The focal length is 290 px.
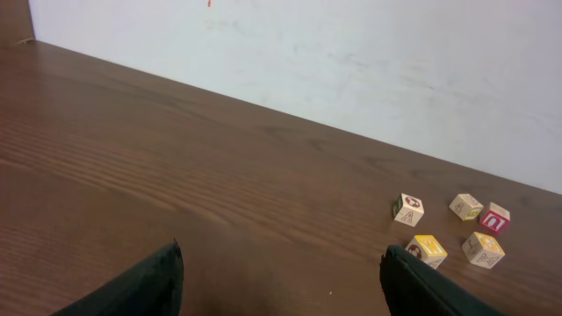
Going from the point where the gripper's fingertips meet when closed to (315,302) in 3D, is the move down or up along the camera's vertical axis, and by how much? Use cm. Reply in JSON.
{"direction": "down", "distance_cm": 10.3}

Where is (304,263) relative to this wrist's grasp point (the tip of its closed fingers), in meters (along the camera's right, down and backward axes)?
(0.024, 0.078, -0.207)

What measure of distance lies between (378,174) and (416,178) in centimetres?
8.4

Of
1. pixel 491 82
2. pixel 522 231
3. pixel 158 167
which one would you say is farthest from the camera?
pixel 491 82

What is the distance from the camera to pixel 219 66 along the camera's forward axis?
56.7 cm

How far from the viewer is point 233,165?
411 millimetres

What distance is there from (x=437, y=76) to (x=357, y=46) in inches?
6.42

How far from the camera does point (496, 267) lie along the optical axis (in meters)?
0.380

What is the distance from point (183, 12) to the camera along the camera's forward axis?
20.63 inches

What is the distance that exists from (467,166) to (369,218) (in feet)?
1.207

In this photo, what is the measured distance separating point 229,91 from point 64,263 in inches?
16.83

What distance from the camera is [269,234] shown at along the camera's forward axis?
32.3cm

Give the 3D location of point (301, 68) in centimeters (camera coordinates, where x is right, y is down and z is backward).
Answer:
(3.6, -17.4, -55.3)

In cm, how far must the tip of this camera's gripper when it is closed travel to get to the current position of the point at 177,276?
3.5

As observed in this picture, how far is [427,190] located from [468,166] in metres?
0.198

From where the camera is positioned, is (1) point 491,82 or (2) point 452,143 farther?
(2) point 452,143

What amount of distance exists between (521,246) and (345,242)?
30.9 centimetres

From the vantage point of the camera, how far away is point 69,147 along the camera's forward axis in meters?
0.352

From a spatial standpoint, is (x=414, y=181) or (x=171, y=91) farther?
(x=171, y=91)

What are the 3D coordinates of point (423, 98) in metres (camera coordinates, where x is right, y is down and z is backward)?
(0.276, -0.118, -0.557)

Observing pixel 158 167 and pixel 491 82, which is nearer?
pixel 158 167

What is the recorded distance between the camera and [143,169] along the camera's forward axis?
0.356 m

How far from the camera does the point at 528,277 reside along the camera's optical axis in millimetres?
379

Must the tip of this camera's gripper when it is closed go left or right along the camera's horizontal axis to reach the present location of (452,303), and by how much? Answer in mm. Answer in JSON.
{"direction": "right", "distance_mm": 37}

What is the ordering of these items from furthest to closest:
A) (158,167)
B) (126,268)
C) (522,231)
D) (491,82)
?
(491,82), (522,231), (158,167), (126,268)

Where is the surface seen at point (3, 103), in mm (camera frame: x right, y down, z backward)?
(-387, -77, -392)

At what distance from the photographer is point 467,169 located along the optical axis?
2.011 ft
